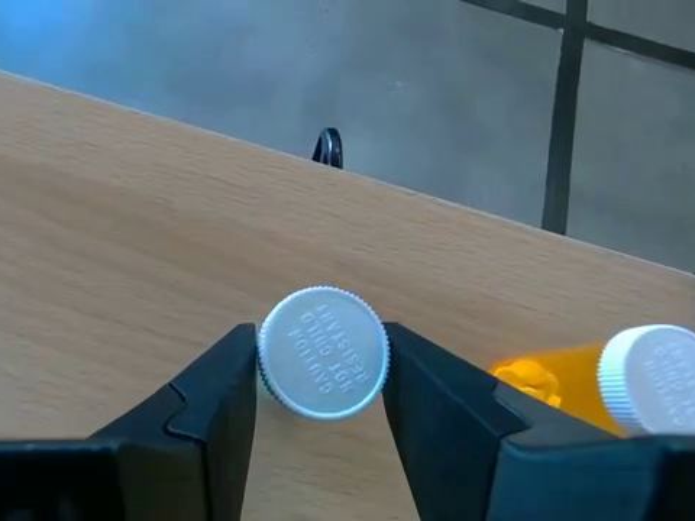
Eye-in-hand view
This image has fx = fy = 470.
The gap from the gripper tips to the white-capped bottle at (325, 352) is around 1.7 cm.
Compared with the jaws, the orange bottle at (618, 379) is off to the right.
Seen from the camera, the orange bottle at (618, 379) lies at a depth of 9.9 cm.
